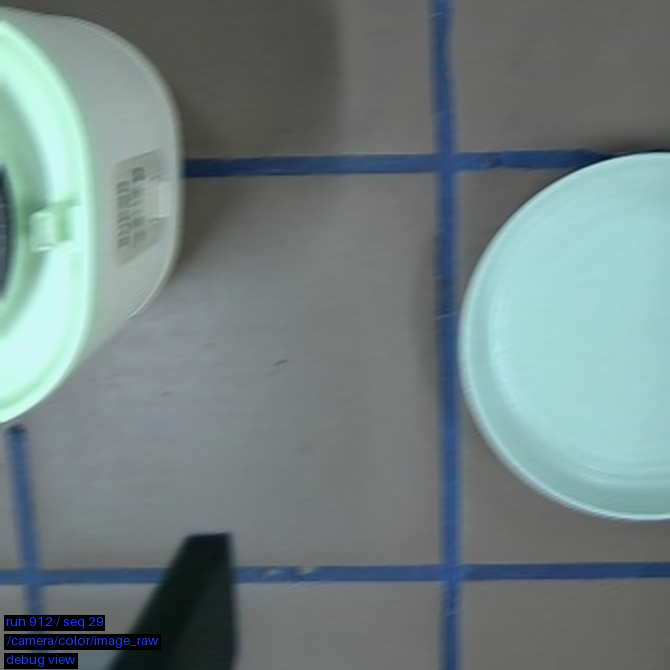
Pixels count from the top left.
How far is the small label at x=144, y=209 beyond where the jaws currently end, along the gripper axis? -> about 22.8 centimetres
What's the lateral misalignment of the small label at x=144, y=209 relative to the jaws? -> 13.8 centimetres left
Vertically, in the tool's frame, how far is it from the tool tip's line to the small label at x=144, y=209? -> 4.5 centimetres up
